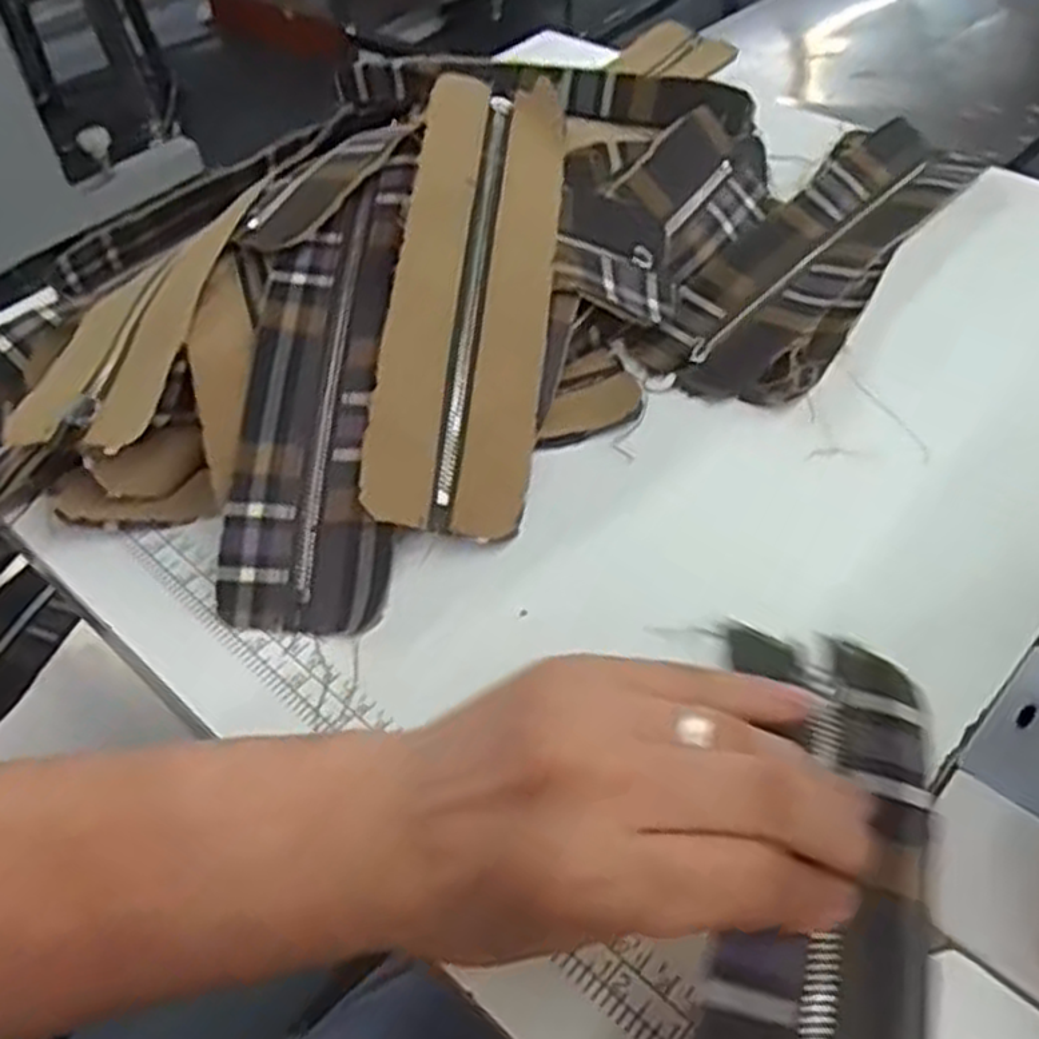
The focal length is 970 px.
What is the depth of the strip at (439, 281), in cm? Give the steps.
Edges: (537, 80), (459, 536)
Real span ≈ 20.8 cm
Span in pixels = √((537 − 459)² + (536 − 80)²) = 463 px
Distance = focal length × real span / span in pixels = 970 × 20.8 / 463 = 43.6 cm
